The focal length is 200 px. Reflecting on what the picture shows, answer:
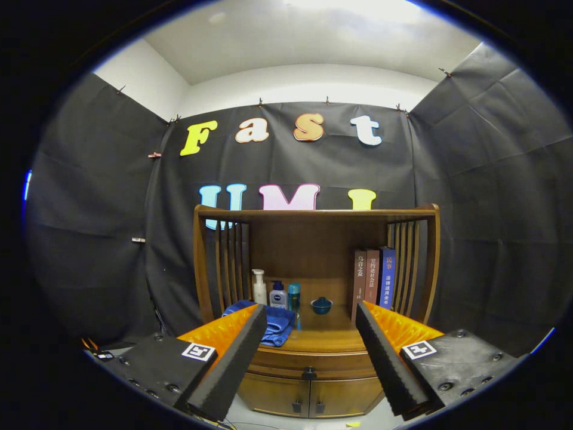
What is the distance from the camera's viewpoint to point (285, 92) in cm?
134.3

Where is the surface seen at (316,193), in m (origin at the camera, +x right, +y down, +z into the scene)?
(0.166, -0.140, 1.074)

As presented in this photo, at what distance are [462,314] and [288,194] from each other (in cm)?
123.4

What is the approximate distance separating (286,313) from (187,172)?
1.21 metres

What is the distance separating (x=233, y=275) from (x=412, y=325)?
605mm

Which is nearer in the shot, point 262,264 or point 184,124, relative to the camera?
point 262,264

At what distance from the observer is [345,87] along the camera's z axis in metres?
1.29

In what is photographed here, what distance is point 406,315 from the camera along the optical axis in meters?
0.40

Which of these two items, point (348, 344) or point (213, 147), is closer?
point (348, 344)

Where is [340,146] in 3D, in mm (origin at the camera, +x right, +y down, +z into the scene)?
(329, -502, 1136)

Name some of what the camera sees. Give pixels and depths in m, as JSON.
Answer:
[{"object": "wooden cabinet", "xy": [316, 269], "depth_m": 0.715}]

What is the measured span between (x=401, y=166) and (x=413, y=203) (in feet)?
0.94

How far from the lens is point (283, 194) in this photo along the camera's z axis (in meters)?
1.10

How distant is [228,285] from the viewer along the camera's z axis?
1.821 ft

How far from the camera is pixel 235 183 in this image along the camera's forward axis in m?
1.17

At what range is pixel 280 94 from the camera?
1.34m

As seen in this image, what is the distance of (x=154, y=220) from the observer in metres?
1.16

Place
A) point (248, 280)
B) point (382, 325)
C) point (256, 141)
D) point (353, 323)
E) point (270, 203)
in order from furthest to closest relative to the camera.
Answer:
point (256, 141) → point (270, 203) → point (248, 280) → point (353, 323) → point (382, 325)
